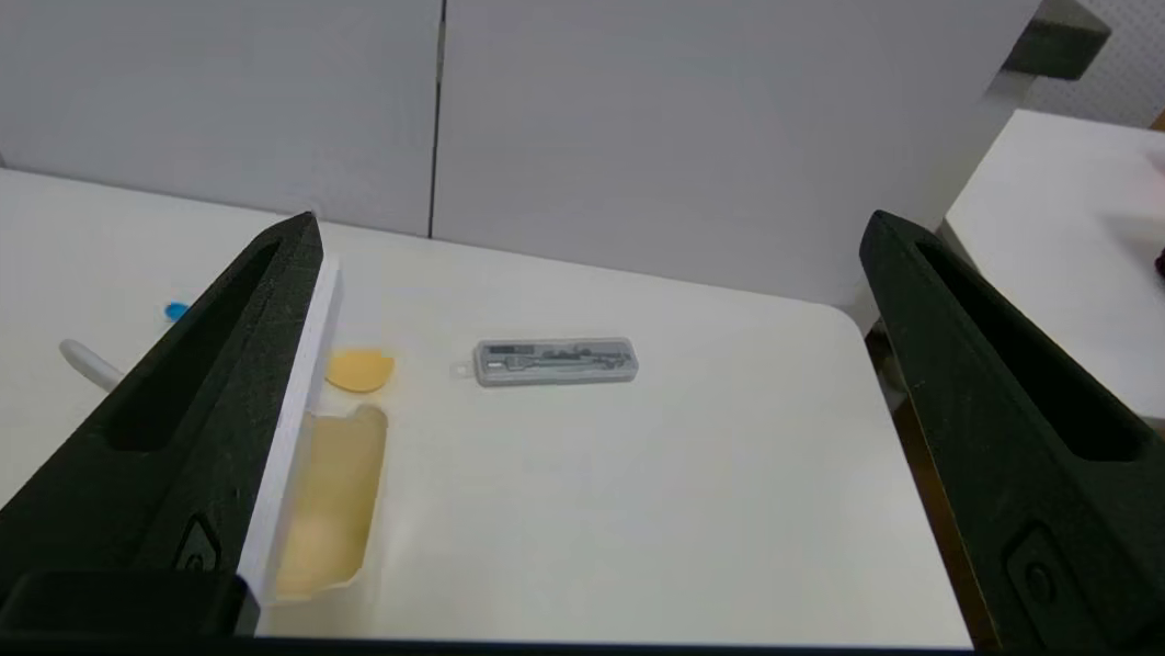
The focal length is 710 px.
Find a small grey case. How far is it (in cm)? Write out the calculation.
Position in the image: (557, 361)
Opposite edges: (472, 363), (637, 360)
Size in pixels = √((637 − 472)² + (363 − 360)²) = 165 px
Actual size ≈ 13.3 cm
Depth = focal length × actual size ÷ size in pixels = 710 × 13.3 ÷ 165 = 57.2 cm
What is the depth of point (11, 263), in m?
0.579
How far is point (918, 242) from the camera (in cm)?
10.7
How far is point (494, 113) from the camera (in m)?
0.571
